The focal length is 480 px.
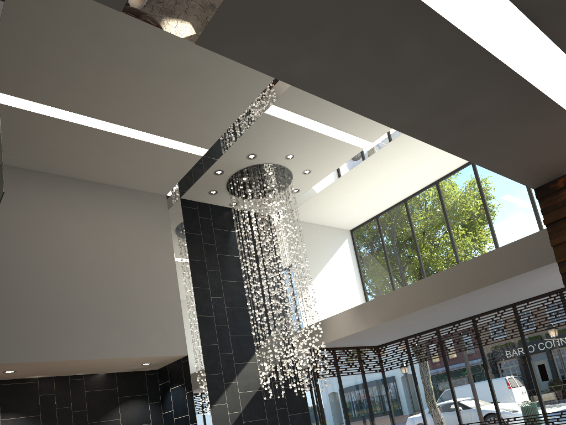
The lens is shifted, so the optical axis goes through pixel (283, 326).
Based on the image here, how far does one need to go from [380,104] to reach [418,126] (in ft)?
1.25

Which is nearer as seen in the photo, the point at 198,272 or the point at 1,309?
the point at 1,309

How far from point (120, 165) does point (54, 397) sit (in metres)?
4.08

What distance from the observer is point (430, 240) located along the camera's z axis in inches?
421

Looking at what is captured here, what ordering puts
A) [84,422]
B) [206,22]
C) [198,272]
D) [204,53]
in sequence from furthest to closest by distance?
[198,272] > [84,422] > [204,53] > [206,22]

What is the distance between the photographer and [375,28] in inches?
78.7

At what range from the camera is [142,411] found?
905 centimetres

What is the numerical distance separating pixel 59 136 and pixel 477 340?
8.40 meters

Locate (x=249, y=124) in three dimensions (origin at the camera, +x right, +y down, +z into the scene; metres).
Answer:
(-0.53, -3.18, 7.50)

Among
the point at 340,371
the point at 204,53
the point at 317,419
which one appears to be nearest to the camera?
the point at 204,53

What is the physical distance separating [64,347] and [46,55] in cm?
389

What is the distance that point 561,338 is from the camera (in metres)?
8.64

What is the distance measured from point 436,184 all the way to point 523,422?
5317 millimetres

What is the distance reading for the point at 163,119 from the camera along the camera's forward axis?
277 inches

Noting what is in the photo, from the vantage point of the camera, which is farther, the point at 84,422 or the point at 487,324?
the point at 487,324

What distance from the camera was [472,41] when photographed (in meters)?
2.17

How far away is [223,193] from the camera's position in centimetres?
946

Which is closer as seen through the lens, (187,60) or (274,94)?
(187,60)

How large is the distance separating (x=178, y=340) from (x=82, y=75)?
426 cm

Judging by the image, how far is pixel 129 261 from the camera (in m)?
8.28

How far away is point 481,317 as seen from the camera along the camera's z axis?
980cm

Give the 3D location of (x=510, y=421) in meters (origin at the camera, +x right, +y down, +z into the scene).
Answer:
(4.43, 1.83, 9.27)

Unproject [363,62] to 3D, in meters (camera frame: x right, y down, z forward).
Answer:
(0.37, -1.21, 2.18)
